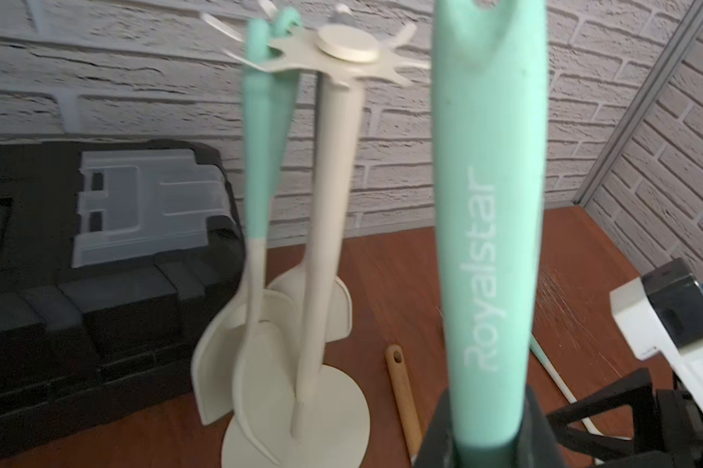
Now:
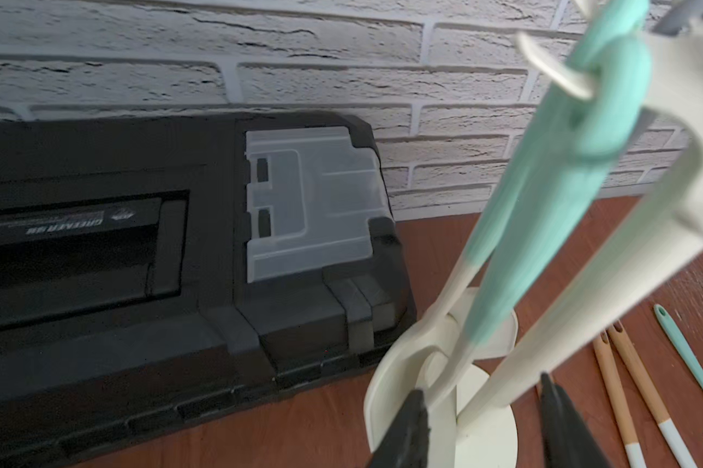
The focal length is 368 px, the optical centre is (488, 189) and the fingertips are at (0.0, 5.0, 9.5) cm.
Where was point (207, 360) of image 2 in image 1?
[20, 338]
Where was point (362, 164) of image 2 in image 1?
[204, 176]
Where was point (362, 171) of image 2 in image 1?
[204, 181]
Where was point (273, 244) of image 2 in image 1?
[103, 237]
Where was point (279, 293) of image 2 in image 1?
[105, 275]
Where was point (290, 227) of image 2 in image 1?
[122, 224]
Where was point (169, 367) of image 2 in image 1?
out of view
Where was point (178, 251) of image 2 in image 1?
out of view
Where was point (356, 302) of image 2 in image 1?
[188, 282]
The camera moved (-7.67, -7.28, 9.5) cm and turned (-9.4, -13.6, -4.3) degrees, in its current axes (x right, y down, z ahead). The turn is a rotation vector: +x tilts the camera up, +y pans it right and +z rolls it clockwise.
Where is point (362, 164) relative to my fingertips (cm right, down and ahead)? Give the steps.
In image 1: (204, 176)
Lens distortion: small
With the camera's turn undone = (204, 176) rotated by (9.4, 13.6, 4.3) degrees = (323, 104)
Parallax in y = 104 − 164 = -60 px
Pixels from centre = 104 − 189 = -85 px
Depth = (focal length × move down − pixels from centre × move ahead) ÷ parallax = (368 × (-7.28) − (-85) × 9.5) ÷ (-60) = (-2679.04 − (-807.5)) ÷ (-60) = -1871.54 ÷ (-60) = 31.2 cm
Right of the camera = (x − centre x) × depth ÷ focal length = (362 − 488) × 31.2 ÷ 368 = -10.7 cm
Down from the camera = (y − centre y) × depth ÷ focal length = (164 − 189) × 31.2 ÷ 368 = -2.1 cm
From the fingertips = (right, down, depth) − fingertips = (-10.7, -2.1, 31.2) − (0.0, 5.0, 9.5) = (-10.7, -7.1, 21.7) cm
Is that point where the fingertips would close? no
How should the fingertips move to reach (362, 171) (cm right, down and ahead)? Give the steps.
In image 1: (204, 181)
Lens distortion: small
With the camera's turn undone = (204, 181) rotated by (9.4, 13.6, 4.3) degrees = (323, 109)
Parallax in y = 109 − 171 = -62 px
Pixels from centre = 109 − 189 = -80 px
Depth = (focal length × move down − pixels from centre × move ahead) ÷ parallax = (368 × (-7.28) − (-80) × 9.5) ÷ (-62) = (-2679.04 − (-760)) ÷ (-62) = -1919.04 ÷ (-62) = 31.0 cm
Right of the camera = (x − centre x) × depth ÷ focal length = (362 − 488) × 31.0 ÷ 368 = -10.6 cm
Down from the camera = (y − centre y) × depth ÷ focal length = (171 − 189) × 31.0 ÷ 368 = -1.5 cm
From the fingertips = (right, down, depth) − fingertips = (-10.6, -1.5, 31.0) − (0.0, 5.0, 9.5) = (-10.6, -6.5, 21.5) cm
Is that point where the fingertips would close? no
